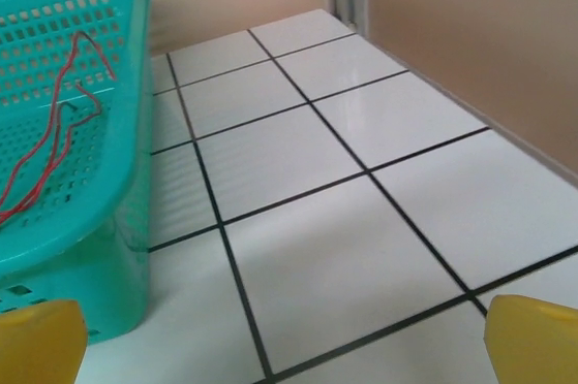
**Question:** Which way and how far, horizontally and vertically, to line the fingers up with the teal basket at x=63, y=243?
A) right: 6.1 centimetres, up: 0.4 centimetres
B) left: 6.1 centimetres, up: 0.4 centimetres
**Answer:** B

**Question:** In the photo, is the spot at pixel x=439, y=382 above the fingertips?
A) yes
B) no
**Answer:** B

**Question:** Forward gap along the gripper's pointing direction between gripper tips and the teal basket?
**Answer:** 2.3 centimetres.

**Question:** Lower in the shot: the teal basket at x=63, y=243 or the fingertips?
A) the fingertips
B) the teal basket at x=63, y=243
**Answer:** A

